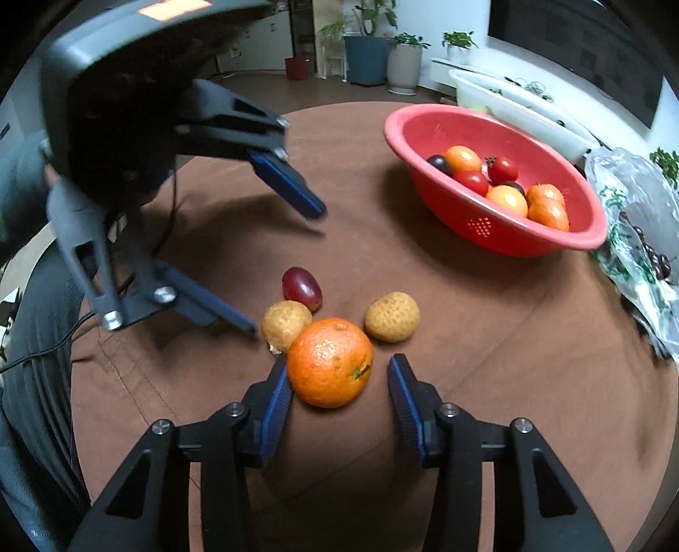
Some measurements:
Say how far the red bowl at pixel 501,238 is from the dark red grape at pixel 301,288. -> Measured in 3D, the distance from the red bowl at pixel 501,238 to the dark red grape at pixel 301,288 is 121 millimetres.
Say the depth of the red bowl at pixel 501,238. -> From where the picture was taken, the red bowl at pixel 501,238 is about 133 millimetres away.
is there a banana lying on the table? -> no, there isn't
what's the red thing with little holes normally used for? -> draining or rinsing food
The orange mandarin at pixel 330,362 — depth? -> The picture puts the orange mandarin at pixel 330,362 at a depth of 102 millimetres.
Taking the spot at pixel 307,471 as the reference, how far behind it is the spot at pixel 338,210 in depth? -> The camera's distance to the spot at pixel 338,210 is greater than its distance to the spot at pixel 307,471 by 86 millimetres.
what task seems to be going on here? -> picking up and sorting fruit
